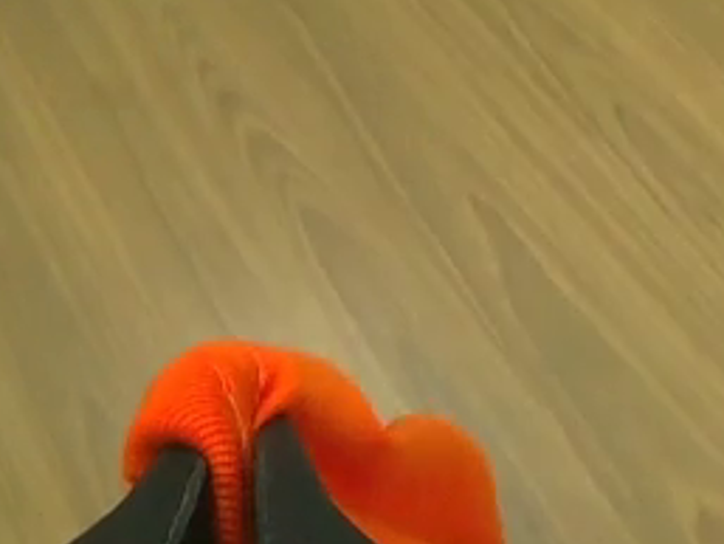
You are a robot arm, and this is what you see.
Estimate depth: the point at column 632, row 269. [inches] From the lens, the point at column 632, row 269 is about 21.6 in away.
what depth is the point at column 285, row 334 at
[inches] Relative to the camera, the point at column 285, row 334 sits at a depth of 21.5 in.
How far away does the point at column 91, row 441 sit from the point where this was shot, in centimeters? The range from the camera to the point at column 91, row 441 is 52.8 cm.
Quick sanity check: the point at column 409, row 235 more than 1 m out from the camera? No.
